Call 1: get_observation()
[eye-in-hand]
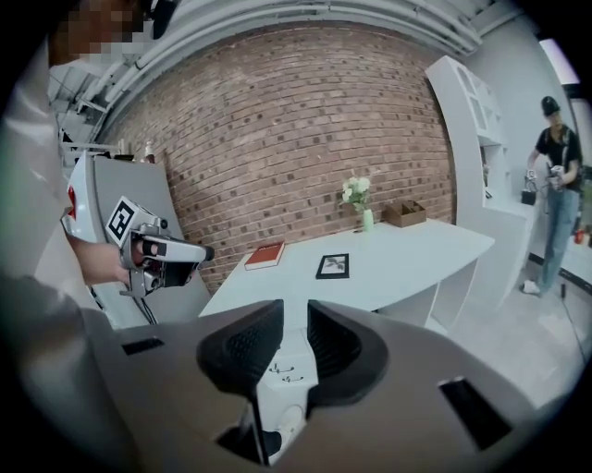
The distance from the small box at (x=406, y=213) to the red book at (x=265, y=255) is 33.9 inches.
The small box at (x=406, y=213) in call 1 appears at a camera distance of 28.3 inches.
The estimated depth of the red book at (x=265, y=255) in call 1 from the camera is 28.4 inches.
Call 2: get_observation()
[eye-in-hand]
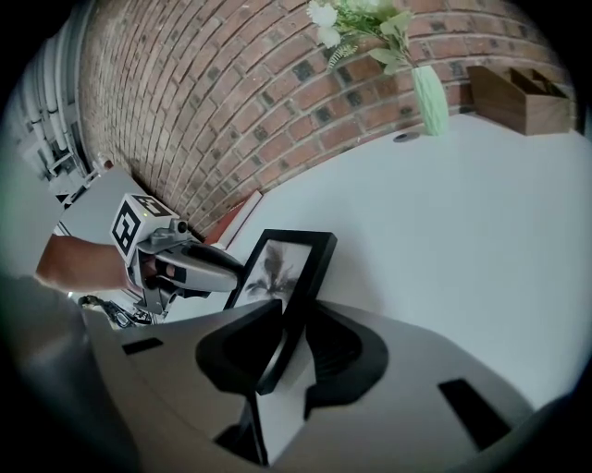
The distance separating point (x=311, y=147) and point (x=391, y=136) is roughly 8.3 inches.
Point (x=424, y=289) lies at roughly 3.1 inches from the camera.
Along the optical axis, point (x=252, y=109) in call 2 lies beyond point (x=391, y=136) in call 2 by 1.6 inches.
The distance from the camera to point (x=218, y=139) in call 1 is 27.9 inches.
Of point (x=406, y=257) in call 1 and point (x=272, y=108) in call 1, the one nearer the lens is point (x=406, y=257) in call 1.
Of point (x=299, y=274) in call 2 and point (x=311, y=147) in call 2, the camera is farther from point (x=311, y=147) in call 2.
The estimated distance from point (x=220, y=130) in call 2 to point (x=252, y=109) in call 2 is 5.3 inches.
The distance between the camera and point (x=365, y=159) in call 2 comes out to 9.9 inches.
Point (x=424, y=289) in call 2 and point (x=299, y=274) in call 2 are 4.1 inches apart.
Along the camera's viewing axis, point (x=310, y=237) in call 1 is 35.0 inches out.
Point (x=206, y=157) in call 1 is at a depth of 29.0 inches.
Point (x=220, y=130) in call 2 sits 13.9 inches from the camera.
